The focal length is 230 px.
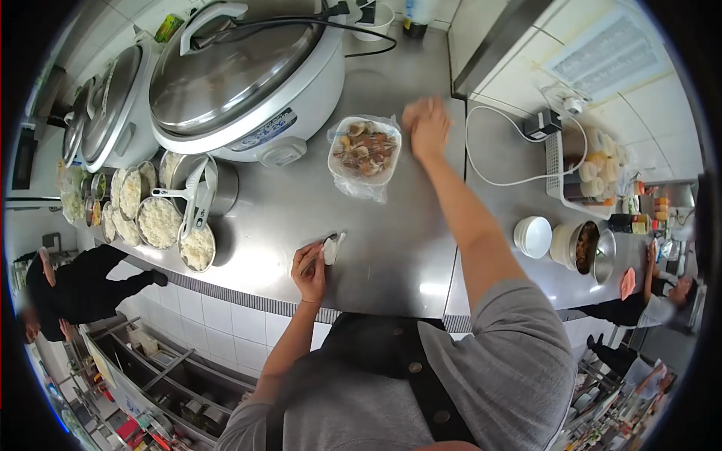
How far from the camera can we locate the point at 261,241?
566 millimetres

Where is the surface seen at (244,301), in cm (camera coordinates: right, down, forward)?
(-90.2, 58.1, 155.9)

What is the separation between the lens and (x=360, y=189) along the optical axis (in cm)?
48.6

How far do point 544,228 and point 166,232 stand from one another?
104.5 centimetres

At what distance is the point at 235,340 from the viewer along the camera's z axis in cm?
154.1

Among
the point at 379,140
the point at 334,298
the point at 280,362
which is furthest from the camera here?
the point at 334,298

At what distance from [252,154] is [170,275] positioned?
1.896 meters

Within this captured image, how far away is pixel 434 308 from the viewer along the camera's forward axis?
562 millimetres

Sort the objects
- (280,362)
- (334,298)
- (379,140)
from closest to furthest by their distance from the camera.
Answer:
(280,362) → (379,140) → (334,298)

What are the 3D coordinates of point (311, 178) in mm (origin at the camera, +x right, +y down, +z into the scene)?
(-124, -118, 553)

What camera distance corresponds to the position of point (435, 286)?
56.3 centimetres

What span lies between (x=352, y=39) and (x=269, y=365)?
3.038 ft

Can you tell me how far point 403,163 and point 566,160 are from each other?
18.86 inches

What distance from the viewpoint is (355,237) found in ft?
1.844

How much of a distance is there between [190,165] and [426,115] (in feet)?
2.000

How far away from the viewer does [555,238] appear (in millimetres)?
510

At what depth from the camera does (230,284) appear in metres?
0.558

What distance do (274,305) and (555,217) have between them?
1754mm

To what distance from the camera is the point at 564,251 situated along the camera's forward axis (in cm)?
47.2

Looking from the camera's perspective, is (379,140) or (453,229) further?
(379,140)

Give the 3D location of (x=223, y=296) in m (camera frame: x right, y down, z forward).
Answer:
(-1.090, 0.554, 1.528)
